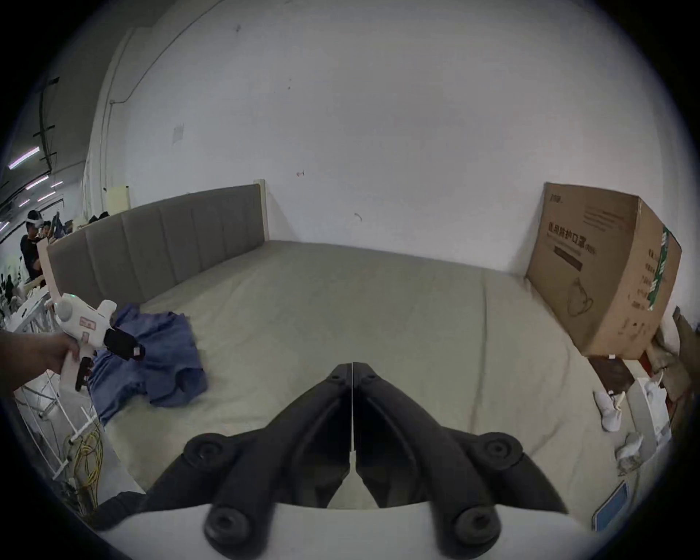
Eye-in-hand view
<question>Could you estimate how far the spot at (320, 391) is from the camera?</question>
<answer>0.082 metres</answer>
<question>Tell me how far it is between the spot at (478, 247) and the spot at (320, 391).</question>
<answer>1.052 metres</answer>
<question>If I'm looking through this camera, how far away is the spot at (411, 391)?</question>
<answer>0.331 metres</answer>
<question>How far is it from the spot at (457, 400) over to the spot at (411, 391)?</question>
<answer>0.090 metres</answer>
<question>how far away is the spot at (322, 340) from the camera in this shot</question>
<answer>0.453 metres</answer>
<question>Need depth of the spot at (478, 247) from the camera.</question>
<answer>0.886 metres</answer>
